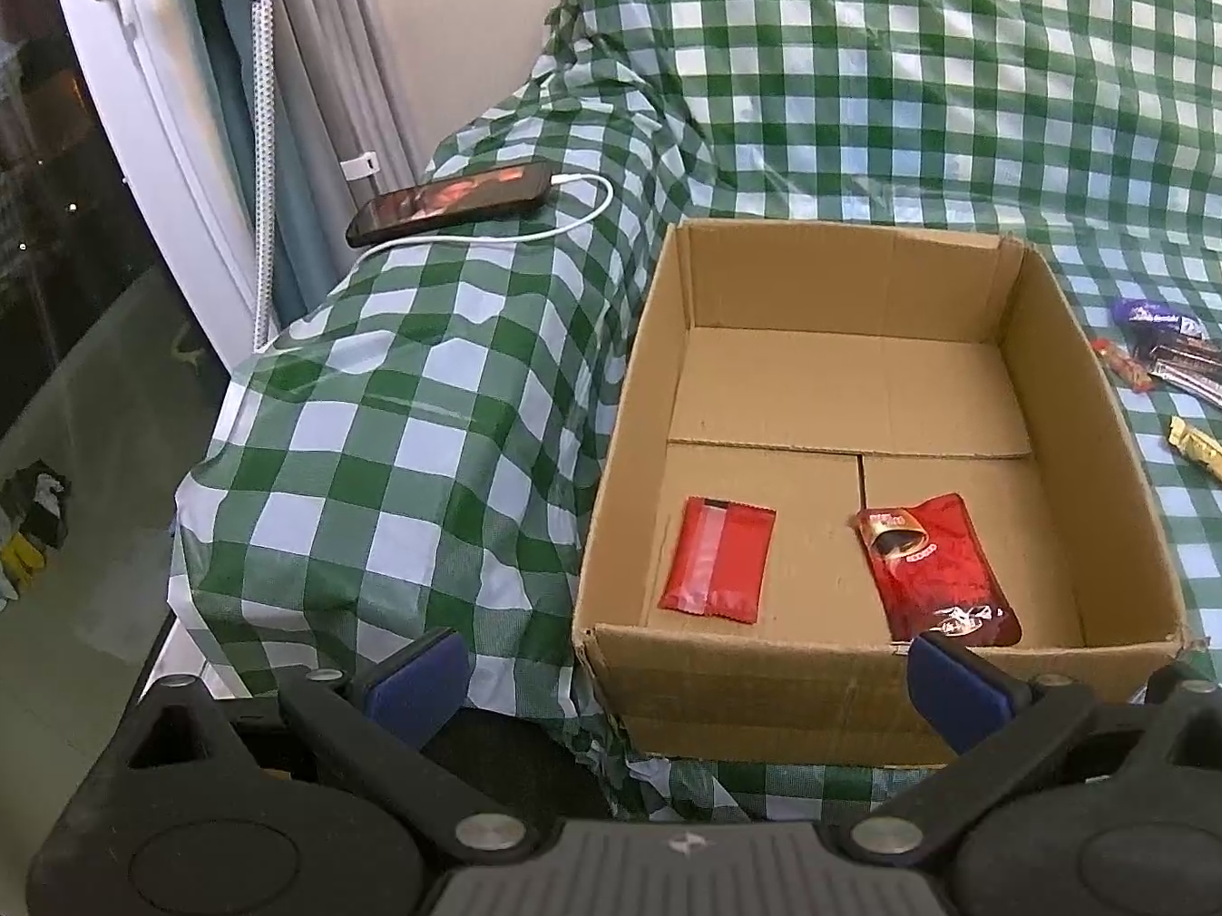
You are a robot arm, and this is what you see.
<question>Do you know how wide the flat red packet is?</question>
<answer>5.5 cm.</answer>
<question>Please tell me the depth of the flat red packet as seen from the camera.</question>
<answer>39.8 cm.</answer>
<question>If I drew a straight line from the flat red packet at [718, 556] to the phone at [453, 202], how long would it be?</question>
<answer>32.1 cm.</answer>
